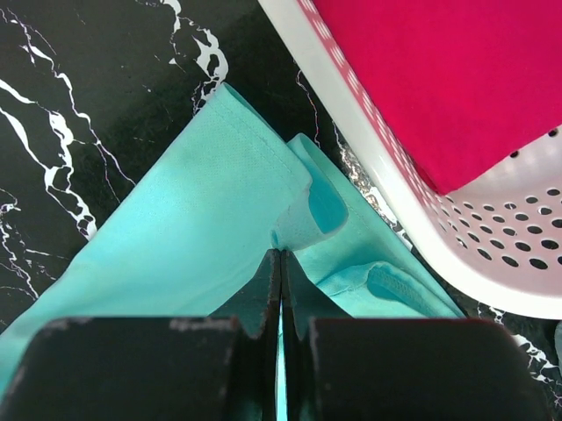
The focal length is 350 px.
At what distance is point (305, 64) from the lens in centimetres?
10.9

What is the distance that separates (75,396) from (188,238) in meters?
0.198

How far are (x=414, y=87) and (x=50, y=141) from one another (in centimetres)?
21.9

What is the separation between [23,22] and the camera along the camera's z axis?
0.191 m

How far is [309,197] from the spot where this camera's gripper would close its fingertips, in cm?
5.6

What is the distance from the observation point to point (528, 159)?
18.9 cm

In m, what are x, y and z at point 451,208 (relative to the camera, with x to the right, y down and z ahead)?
(0.086, -0.003, 0.177)

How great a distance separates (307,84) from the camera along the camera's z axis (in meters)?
0.191

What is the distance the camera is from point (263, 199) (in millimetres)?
206

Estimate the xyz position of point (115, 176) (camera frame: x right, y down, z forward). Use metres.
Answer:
(-0.109, -0.024, 0.221)

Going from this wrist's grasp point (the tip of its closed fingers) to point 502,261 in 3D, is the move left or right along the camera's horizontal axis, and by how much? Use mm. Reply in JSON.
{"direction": "right", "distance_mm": 96}

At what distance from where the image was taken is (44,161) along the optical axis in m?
0.221

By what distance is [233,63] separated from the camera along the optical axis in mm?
190

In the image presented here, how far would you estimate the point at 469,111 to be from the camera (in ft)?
0.569

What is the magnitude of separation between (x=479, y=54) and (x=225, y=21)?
13.0 centimetres

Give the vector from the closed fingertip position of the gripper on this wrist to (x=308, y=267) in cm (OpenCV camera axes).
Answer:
(1.7, 1.4, 7.1)

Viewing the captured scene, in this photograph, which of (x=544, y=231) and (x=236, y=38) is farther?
(x=236, y=38)

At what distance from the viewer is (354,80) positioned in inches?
5.75

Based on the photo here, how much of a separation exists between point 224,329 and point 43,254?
0.272m

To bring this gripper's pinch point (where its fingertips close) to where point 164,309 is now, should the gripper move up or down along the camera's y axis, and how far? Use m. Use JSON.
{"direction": "down", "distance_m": 0.049}

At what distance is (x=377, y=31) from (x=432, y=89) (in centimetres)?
4.0

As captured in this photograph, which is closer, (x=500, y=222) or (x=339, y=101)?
(x=339, y=101)

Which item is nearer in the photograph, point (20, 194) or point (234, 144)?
point (234, 144)

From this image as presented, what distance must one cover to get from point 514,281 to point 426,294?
9.0 cm

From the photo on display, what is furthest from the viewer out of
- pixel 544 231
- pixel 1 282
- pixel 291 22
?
pixel 1 282

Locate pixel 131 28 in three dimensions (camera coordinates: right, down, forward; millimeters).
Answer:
(-85, -103, 188)

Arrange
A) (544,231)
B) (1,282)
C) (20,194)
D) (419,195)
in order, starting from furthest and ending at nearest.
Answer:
1. (1,282)
2. (20,194)
3. (544,231)
4. (419,195)
